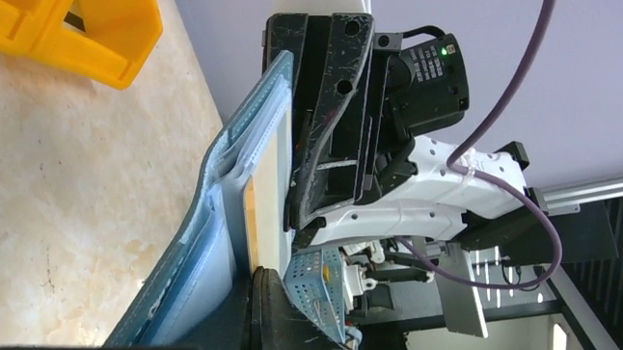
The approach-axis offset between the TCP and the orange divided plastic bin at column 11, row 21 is 17.8 cm.
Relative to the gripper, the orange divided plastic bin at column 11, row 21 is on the left.
